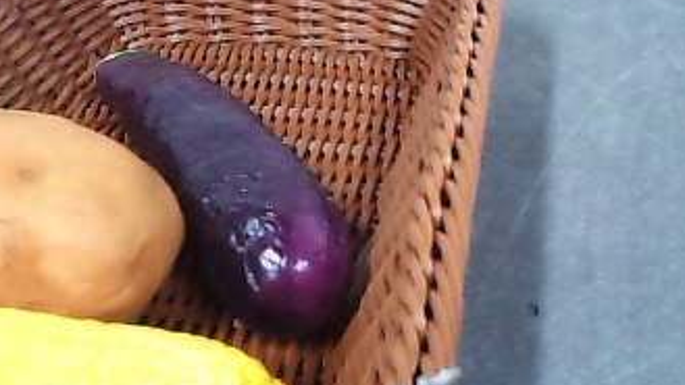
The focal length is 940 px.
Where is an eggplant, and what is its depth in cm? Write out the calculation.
Location: (269, 234)
Opposite edges: (183, 213), (295, 154)
Apparent size = sqrt((295 - 183)**2 + (213 - 154)**2) = 127 px
Real size ~ 3.6 cm
Distance from the camera = focal length * real size / apparent size = 940 * 3.6 / 127 = 26.6 cm
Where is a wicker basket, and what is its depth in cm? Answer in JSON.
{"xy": [346, 15], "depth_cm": 38.3}
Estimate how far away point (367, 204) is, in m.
0.316
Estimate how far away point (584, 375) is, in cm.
27.3
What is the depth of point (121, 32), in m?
0.390
